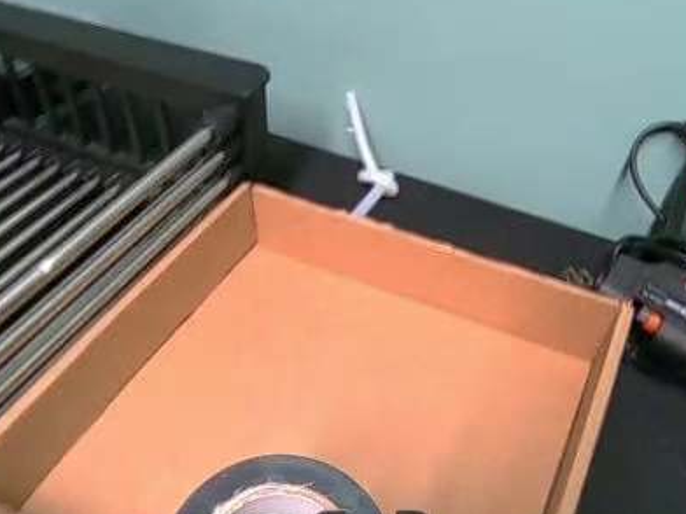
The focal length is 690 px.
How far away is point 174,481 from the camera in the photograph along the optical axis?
0.903 ft

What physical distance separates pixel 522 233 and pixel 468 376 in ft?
0.386

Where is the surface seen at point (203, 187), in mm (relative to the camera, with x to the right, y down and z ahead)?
(-68, -34, 344)

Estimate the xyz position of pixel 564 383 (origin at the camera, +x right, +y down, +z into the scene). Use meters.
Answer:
(0.103, 0.059, 0.315)

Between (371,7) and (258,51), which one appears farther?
(258,51)

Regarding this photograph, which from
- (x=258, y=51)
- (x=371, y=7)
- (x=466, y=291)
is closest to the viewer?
(x=466, y=291)

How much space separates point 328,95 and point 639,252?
0.727 feet

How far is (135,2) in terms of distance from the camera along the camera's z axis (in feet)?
1.619

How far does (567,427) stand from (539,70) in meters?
0.189

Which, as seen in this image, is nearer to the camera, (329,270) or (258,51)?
(329,270)

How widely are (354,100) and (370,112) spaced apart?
0.012m

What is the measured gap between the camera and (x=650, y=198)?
1.181 ft

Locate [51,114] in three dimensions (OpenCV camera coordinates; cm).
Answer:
(-17.8, -8.7, 43.0)

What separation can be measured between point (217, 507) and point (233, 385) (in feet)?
0.444

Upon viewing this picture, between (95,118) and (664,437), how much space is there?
0.363 m

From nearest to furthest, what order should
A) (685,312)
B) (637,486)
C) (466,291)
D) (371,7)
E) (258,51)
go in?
1. (637,486)
2. (685,312)
3. (466,291)
4. (371,7)
5. (258,51)

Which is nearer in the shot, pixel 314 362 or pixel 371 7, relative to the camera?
pixel 314 362

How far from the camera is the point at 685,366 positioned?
300 mm

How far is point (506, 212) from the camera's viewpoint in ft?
1.363

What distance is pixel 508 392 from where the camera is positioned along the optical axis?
0.311m

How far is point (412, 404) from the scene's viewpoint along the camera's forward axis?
12.02 inches

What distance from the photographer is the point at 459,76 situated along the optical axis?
1.305ft

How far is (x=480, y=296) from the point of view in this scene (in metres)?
0.333
